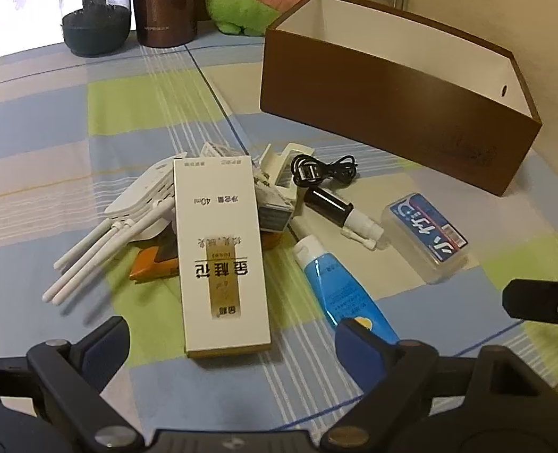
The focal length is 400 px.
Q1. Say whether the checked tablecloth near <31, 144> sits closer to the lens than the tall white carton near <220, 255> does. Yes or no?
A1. No.

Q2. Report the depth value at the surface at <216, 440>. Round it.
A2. 0.06 metres.

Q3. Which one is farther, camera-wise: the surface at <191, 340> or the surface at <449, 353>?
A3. The surface at <449, 353>.

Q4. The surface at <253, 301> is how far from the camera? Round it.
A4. 0.27 metres.

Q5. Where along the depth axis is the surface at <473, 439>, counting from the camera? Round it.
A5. 0.06 metres.

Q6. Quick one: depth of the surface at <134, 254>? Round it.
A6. 0.33 metres.

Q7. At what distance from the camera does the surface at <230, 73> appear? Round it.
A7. 0.56 metres.

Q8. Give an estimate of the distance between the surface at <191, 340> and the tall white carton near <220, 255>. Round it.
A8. 0.06 metres.

